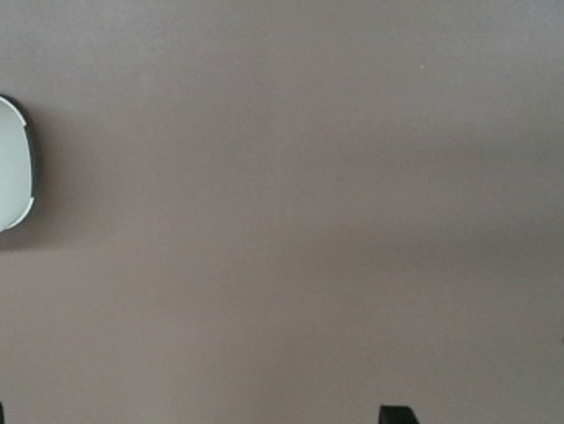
Question: whats closer to the camera pixel 299,359 or pixel 13,190
Reply in plain English.
Answer: When pixel 299,359 and pixel 13,190 are compared by distance to the camera, the closer is pixel 13,190.

Question: what depth is pixel 525,326 at
Answer in meters. No need to be exact. Reply in plain English.
Answer: From the viewpoint of this photo, pixel 525,326 is 0.67 metres away.

Question: the camera and pixel 192,262 less than 1.3 metres apart?
Answer: Yes.

